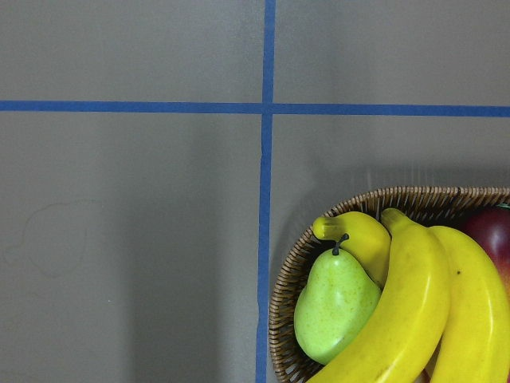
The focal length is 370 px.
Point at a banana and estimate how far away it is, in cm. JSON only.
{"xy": [369, 241], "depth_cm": 28.3}
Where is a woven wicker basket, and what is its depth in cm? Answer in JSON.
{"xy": [431, 205], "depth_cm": 31.4}
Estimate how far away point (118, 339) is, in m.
0.349
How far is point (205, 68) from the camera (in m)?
0.350
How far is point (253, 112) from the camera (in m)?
0.348
